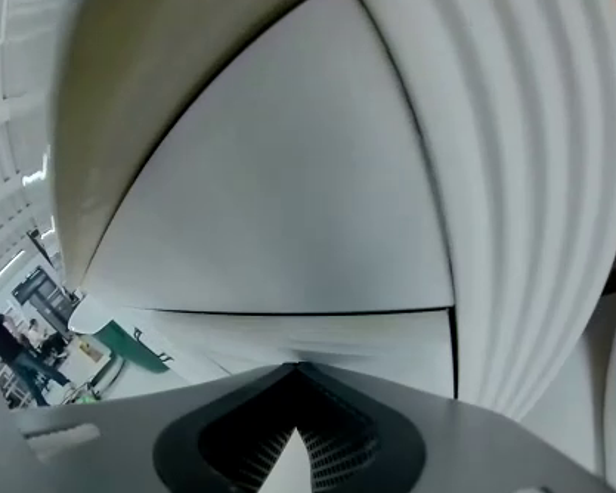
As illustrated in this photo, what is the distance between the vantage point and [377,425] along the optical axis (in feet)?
0.175

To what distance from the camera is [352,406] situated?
0.212ft

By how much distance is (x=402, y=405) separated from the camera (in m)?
0.063

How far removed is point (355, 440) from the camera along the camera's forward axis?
6.0cm

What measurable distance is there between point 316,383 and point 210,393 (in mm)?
43

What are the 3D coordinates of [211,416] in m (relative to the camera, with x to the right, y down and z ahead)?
(-0.030, 0.053, 0.055)

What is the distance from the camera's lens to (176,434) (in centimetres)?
4.4

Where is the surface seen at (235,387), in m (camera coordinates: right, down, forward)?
(-0.028, 0.055, 0.076)

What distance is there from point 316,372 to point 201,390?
1.94 inches

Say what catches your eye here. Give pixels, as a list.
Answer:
- fluted column (542, 136)

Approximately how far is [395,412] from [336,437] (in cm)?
2.9

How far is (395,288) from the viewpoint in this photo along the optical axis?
80mm

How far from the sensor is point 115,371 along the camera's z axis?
1385 millimetres

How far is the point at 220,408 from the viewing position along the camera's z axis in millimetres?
61
